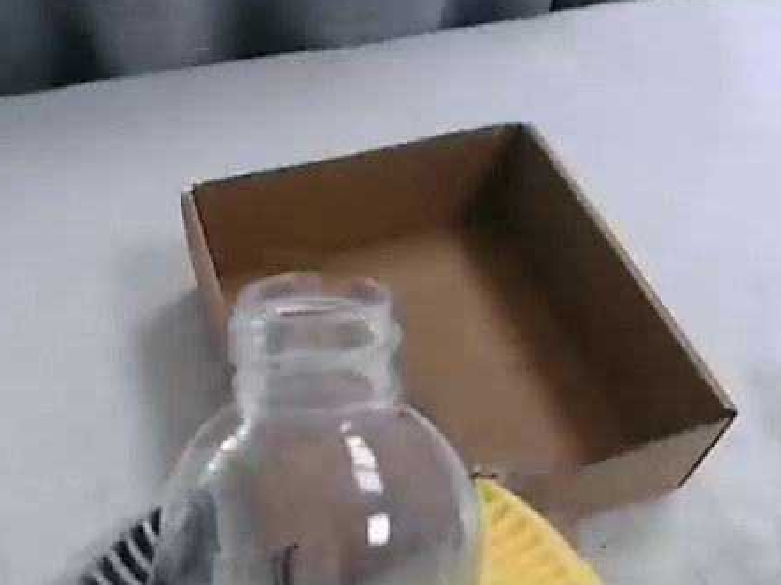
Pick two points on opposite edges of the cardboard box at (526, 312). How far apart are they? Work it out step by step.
Physical size: about 19.1 cm
Endpoints: (260, 172), (730, 420)
Size in pixels = sqrt((730 - 260)^2 + (420 - 172)^2) = 531 px
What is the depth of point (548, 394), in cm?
32.0
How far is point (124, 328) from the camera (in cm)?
34.5
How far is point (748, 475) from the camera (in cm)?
29.8
